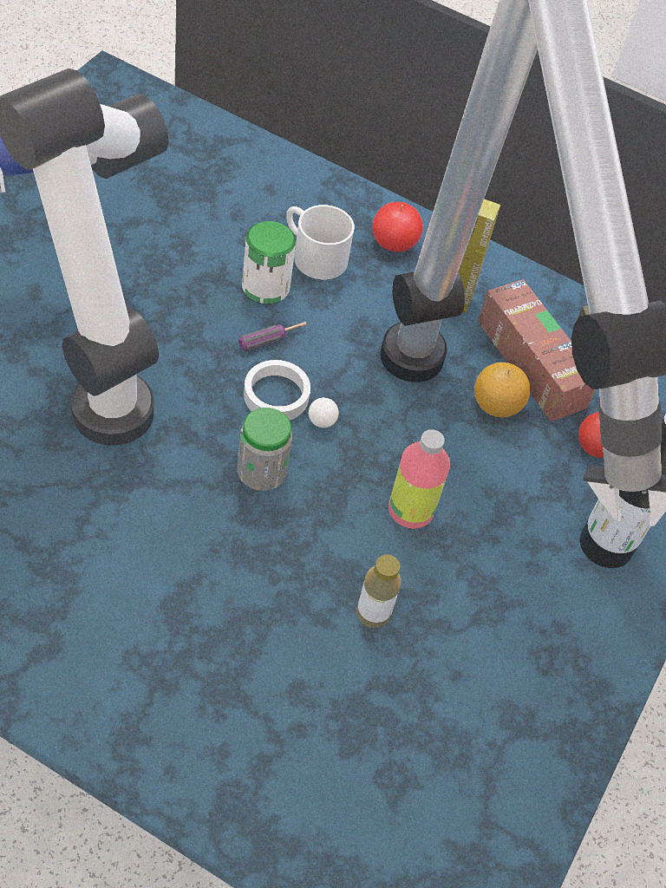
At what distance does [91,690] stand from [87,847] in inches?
27.05

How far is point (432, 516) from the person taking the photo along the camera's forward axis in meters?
1.691

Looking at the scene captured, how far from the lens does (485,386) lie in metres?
1.777

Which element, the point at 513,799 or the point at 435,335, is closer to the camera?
the point at 513,799

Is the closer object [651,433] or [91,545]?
[651,433]

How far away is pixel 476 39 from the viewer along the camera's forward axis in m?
2.090

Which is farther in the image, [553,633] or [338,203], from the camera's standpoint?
[338,203]

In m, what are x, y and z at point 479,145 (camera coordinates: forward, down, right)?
(1.471, -0.355, 0.174)

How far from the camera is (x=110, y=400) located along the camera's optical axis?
5.460 ft

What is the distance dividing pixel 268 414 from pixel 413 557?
273mm

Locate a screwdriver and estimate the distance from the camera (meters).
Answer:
(264,336), 1.834 meters

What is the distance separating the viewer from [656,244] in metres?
2.187

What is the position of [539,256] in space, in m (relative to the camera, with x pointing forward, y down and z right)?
(2.345, -0.356, 0.392)

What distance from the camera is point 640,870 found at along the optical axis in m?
2.151

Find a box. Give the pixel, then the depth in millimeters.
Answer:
(535, 348), 1814 millimeters

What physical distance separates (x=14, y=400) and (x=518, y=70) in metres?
0.826

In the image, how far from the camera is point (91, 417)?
1.693m

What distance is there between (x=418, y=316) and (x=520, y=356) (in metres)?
0.207

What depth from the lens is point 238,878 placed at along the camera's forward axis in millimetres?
1388
